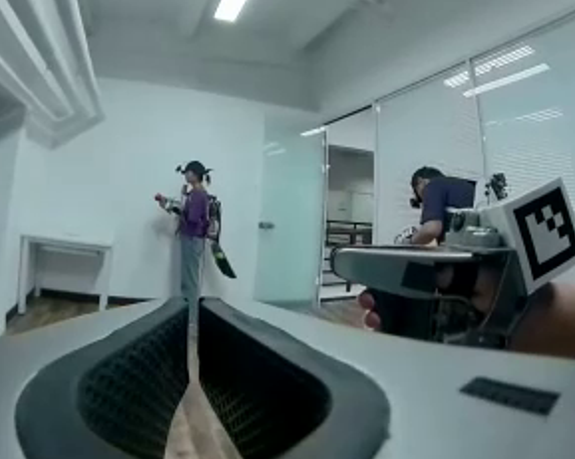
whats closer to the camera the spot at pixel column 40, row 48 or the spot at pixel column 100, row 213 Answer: the spot at pixel column 40, row 48
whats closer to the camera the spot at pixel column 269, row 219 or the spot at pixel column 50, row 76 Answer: the spot at pixel column 50, row 76
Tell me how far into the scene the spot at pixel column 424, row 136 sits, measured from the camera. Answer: 273 centimetres
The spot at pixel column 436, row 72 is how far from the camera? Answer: 248 centimetres
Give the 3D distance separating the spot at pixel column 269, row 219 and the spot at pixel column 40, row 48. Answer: 298 centimetres
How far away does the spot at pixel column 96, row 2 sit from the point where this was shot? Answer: 219 centimetres
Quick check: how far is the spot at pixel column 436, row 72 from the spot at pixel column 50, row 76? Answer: 334 centimetres
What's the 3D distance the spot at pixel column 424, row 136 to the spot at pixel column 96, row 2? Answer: 374 centimetres
